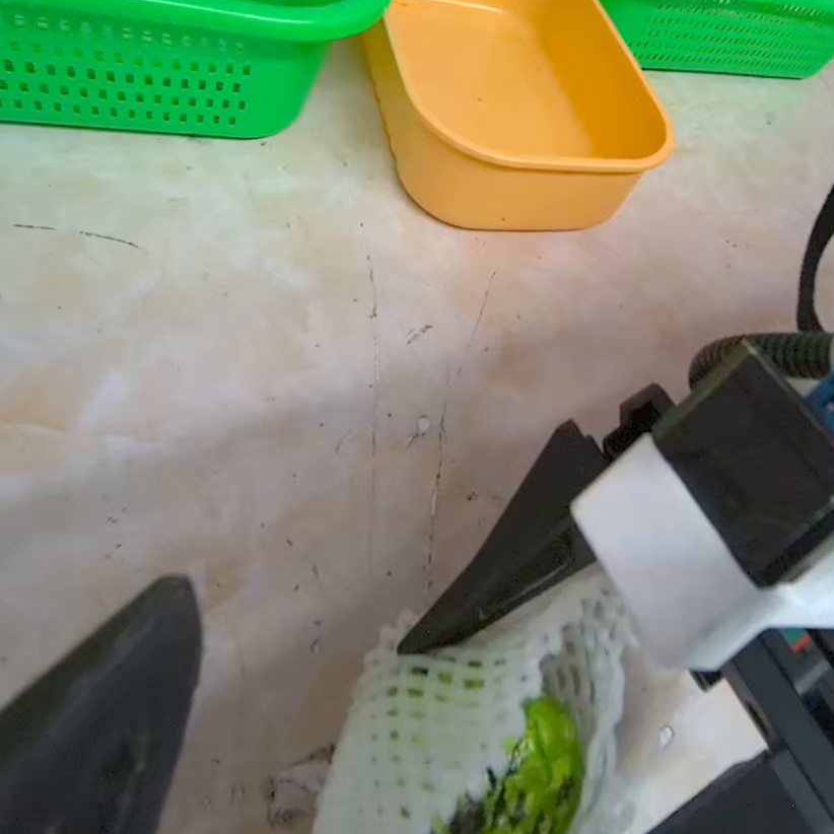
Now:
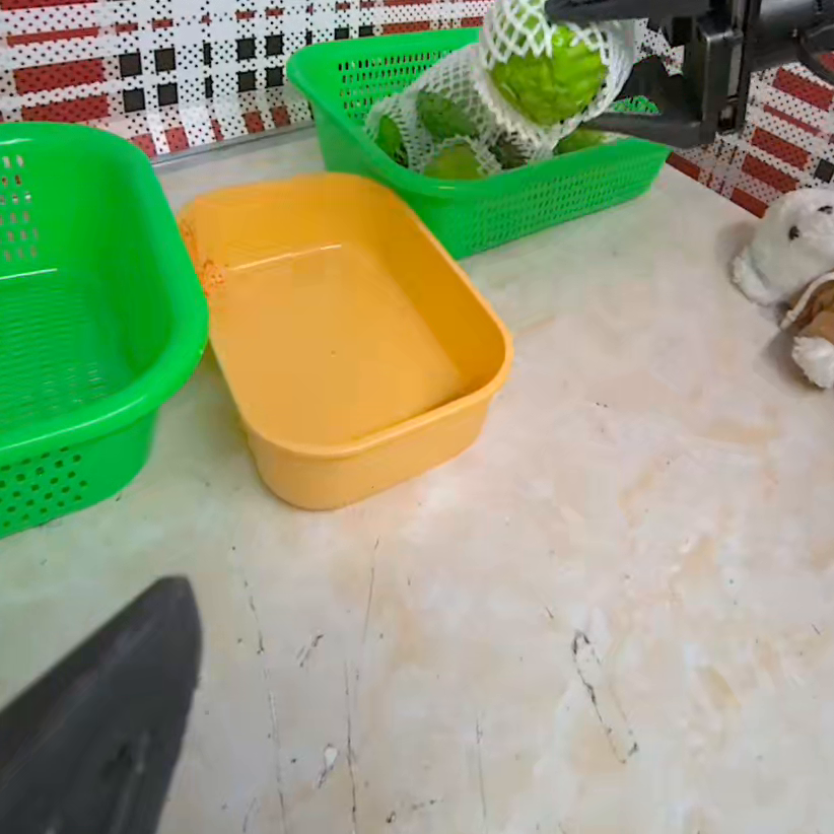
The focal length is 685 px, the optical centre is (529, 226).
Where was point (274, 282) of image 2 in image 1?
[433, 20]
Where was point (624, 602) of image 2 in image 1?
hidden
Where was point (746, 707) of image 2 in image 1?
hidden
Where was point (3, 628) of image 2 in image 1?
[146, 206]
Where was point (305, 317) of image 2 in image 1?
[458, 60]
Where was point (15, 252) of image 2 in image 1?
out of view
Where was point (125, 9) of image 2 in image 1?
out of view
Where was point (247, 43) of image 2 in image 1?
out of view
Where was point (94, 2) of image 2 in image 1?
out of view
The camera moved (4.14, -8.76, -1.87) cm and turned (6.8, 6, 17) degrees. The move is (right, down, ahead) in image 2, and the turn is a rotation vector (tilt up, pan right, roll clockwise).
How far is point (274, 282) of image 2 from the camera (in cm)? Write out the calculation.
Same point in image 1: (433, 20)
Lens distortion: small, but non-square pixels can throw off triangulation
Estimated depth: about 51.5 cm
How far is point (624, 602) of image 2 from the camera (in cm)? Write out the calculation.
Same point in image 1: hidden, so can't triangulate
Estimated depth: about 37.9 cm
